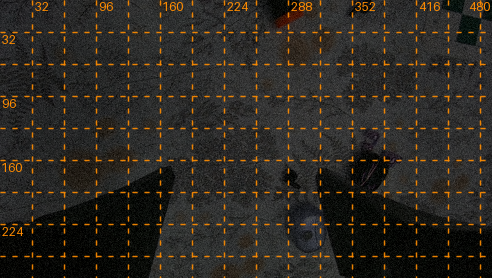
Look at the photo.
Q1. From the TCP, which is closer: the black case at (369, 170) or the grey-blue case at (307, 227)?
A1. the grey-blue case

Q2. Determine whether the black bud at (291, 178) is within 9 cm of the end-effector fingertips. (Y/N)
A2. N

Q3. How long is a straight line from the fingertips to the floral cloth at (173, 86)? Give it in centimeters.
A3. 17.3 cm

